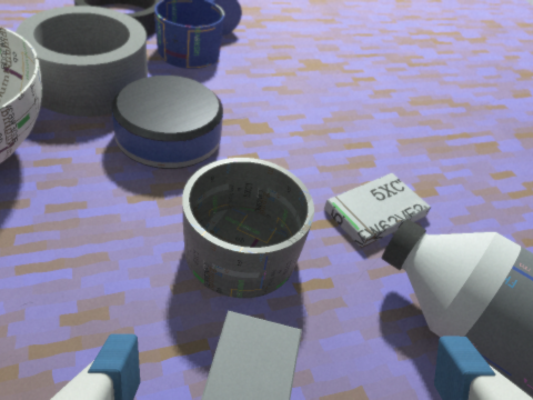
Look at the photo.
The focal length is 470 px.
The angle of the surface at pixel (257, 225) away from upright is 90°.
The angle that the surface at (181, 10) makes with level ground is 89°.
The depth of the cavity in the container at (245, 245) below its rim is 43 mm.
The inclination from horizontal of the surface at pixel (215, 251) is 89°.
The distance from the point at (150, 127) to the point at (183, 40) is 145 mm.
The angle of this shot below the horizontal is 45°.
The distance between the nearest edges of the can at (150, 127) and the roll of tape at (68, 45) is 11 mm.
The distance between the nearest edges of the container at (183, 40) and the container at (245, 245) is 190 mm.
